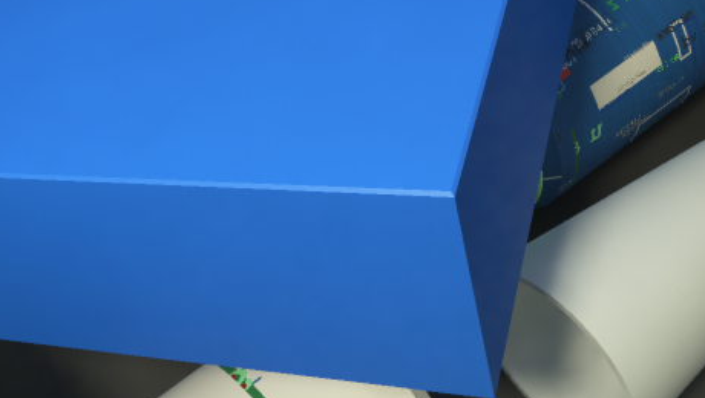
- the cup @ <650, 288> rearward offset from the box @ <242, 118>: 12 cm
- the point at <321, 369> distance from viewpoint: 26 cm
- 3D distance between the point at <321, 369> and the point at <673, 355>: 15 cm
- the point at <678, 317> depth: 35 cm
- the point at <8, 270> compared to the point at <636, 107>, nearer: the point at <8, 270>
